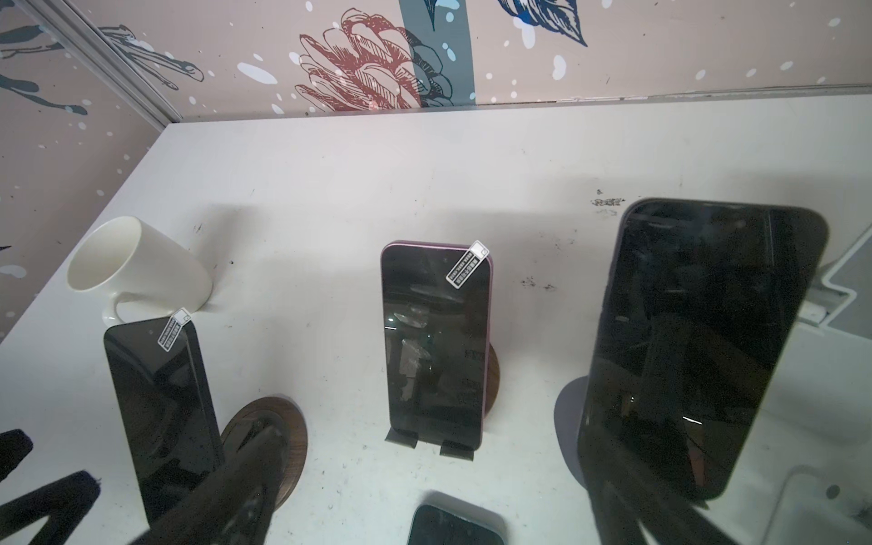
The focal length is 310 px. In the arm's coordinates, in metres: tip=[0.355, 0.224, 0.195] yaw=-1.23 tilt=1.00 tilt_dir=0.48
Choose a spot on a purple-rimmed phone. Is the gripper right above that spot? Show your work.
Purple-rimmed phone: at (434, 314)
Going straight down, the gripper lands at: (472, 449)
Offset right in the image ≈ -0.014 m
Offset up in the image ≈ 0.070 m
Image right, in the arm's axes = (cos(yaw), sin(yaw)) = (cos(-1.23), sin(-1.23)) = (0.334, -0.942)
Image up, in the arm's axes = (-sin(yaw), cos(yaw)) = (0.942, 0.334)
Move = offset right × image right + offset up × image up = -0.014 × (0.334, -0.942) + 0.070 × (0.942, 0.334) = (0.061, 0.037) m
New position = tip + move = (0.355, 0.224) + (0.061, 0.037) = (0.416, 0.261) m
Distance to move = √(0.061² + 0.037²) = 0.071 m
Lined up (within 0.02 m)? 0.071 ≥ 0.02, so no
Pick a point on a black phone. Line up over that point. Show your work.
Black phone: at (713, 265)
Going straight down, the gripper lands at: (472, 449)
Offset right in the image ≈ 0.119 m
Offset up in the image ≈ 0.064 m
Image right, in the arm's axes = (cos(yaw), sin(yaw)) = (cos(-1.23), sin(-1.23)) = (0.334, -0.942)
Image up, in the arm's axes = (-sin(yaw), cos(yaw)) = (0.942, 0.334)
Move = offset right × image right + offset up × image up = 0.119 × (0.334, -0.942) + 0.064 × (0.942, 0.334) = (0.100, -0.091) m
New position = tip + move = (0.355, 0.224) + (0.100, -0.091) = (0.455, 0.133) m
Distance to move = √(0.100² + (-0.091)²) = 0.135 m
Lined up already (within 0.02 m)? 0.135 ≥ 0.02, so no
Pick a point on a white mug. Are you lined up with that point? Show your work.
White mug: at (128, 264)
Going straight down, the gripper lands at: (472, 449)
Offset right in the image ≈ -0.312 m
Offset up in the image ≈ 0.144 m
Image right, in the arm's axes = (cos(yaw), sin(yaw)) = (cos(-1.23), sin(-1.23)) = (0.334, -0.942)
Image up, in the arm's axes = (-sin(yaw), cos(yaw)) = (0.942, 0.334)
Move = offset right × image right + offset up × image up = -0.312 × (0.334, -0.942) + 0.144 × (0.942, 0.334) = (0.031, 0.342) m
New position = tip + move = (0.355, 0.224) + (0.031, 0.342) = (0.386, 0.566) m
Distance to move = √(0.031² + 0.342²) = 0.343 m
Lined up (within 0.02 m)? 0.343 ≥ 0.02, so no
